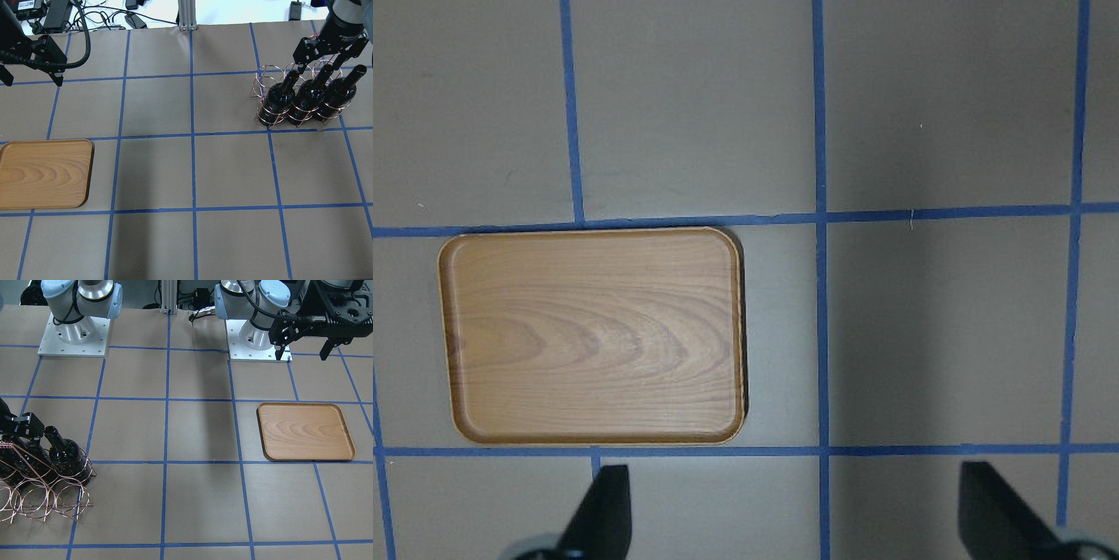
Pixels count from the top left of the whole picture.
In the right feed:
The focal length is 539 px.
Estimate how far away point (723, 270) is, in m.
0.54
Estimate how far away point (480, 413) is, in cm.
57.2
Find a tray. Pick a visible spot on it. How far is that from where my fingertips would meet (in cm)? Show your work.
Where the fingertips would meet: pixel (791, 474), depth: about 16.0 cm
Tray: pixel (595, 339), depth: about 55.5 cm
Ahead = object depth - fingertip depth = 55.5 - 16.0 = 39.5 cm
Right of the fingertips: about -17.1 cm
Down from the fingertips: about 0.3 cm
Total distance = sqrt(ahead^2 + right^2 + down^2) = sqrt(39.5^2 + (-17.1)^2 + 0.3^2) = 43.0 cm
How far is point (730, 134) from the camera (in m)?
0.53
